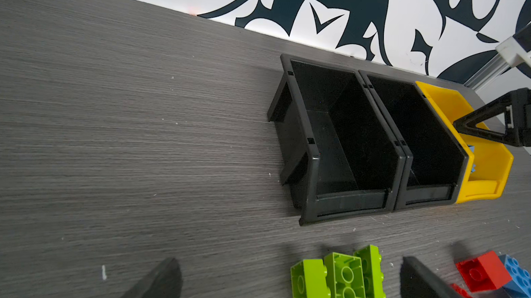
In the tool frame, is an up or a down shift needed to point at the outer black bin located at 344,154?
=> down
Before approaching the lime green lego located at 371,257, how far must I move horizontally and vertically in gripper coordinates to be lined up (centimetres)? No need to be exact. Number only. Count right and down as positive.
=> (8, 10)
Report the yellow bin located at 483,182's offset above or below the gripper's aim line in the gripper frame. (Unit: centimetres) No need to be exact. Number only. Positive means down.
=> 12
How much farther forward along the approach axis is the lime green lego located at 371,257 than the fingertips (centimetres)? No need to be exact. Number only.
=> 9
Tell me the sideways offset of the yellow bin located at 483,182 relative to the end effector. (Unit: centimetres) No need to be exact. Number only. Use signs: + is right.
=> 30
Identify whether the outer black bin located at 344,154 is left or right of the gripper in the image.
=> right
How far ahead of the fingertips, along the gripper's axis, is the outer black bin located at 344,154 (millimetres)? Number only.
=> 226
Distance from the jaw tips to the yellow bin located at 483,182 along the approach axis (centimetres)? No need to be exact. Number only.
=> 22
